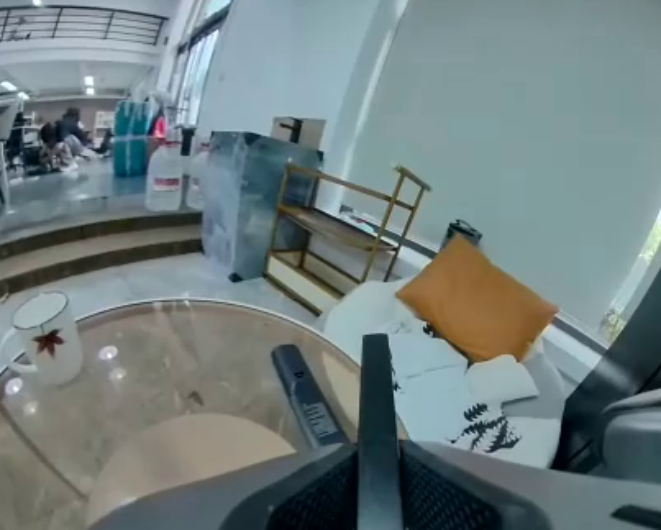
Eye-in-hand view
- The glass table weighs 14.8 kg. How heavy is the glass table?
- 14.8 kg
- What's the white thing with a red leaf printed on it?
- It's a mug.
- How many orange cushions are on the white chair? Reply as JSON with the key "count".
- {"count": 1}
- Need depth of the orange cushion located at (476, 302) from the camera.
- It's 80.9 centimeters away.
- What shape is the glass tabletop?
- Round
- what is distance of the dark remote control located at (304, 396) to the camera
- The dark remote control located at (304, 396) sits about 28.2 centimeters away.
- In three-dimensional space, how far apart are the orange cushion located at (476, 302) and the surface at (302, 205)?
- 112.7 centimeters
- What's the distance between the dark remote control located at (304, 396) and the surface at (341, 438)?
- Approximately 7.3 centimeters.
